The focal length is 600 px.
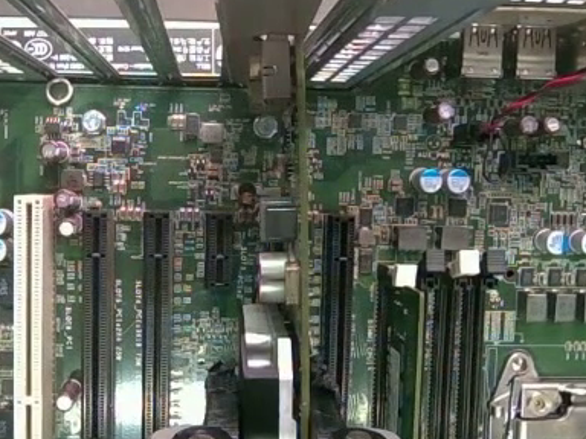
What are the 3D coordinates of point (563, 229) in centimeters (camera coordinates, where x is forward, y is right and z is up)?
(22.2, 9.6, -0.3)

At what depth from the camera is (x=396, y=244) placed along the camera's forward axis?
0.213 meters

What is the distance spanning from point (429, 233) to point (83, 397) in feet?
0.437

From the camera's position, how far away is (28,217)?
187mm

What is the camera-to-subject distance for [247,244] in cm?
20.7

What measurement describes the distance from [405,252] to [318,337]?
4.3 centimetres

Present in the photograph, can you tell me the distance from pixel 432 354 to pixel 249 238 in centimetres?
7.6

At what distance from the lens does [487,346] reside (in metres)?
0.221

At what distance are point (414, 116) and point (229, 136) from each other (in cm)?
6.4

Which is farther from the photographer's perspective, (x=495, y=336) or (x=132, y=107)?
(x=495, y=336)

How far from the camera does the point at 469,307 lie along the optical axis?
216mm

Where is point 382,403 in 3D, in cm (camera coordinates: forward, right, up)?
(21.6, 3.1, -6.5)

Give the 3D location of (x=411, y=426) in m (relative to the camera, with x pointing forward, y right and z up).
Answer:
(0.203, 0.039, -0.068)

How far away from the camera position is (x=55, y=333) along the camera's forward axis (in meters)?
0.201

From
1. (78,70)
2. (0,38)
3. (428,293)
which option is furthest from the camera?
(428,293)

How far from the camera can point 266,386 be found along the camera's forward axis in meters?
0.132

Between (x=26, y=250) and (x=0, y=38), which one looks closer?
(x=0, y=38)

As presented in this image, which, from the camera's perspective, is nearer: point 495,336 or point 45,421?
point 45,421

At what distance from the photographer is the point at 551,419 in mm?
222

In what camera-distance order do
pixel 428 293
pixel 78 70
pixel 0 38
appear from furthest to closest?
pixel 428 293
pixel 78 70
pixel 0 38

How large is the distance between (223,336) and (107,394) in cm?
4.5

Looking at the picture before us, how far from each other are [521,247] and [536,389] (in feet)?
0.166

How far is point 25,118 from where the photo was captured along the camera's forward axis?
195mm
